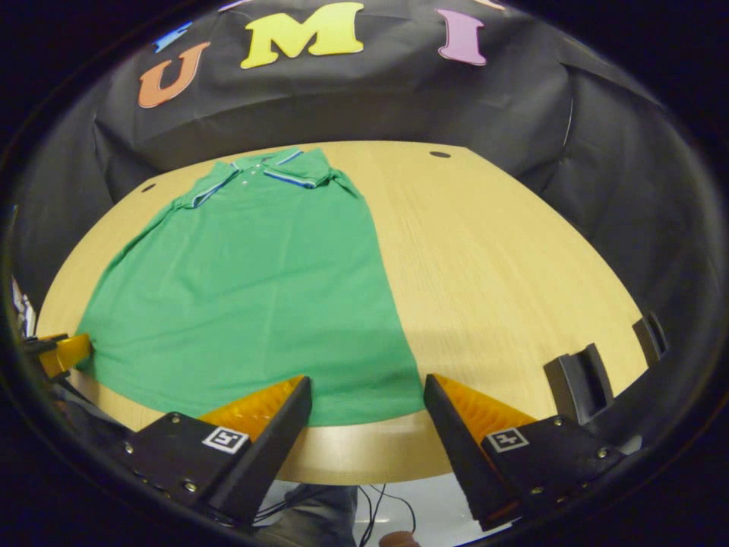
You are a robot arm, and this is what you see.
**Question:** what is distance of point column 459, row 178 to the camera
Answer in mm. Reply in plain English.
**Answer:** In camera coordinates, point column 459, row 178 has a depth of 417 millimetres.

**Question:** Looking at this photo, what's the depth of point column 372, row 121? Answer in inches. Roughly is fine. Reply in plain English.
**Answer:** Point column 372, row 121 has a depth from the camera of 23 inches.

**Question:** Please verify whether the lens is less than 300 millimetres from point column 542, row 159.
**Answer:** no

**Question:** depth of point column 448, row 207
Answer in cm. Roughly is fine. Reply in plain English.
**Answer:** In this image, the depth of point column 448, row 207 is roughly 33 centimetres.

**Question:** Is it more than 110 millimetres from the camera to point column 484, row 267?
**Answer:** yes

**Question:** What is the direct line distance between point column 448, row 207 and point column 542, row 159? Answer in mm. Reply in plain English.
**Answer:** The actual distance between point column 448, row 207 and point column 542, row 159 is close to 703 millimetres.

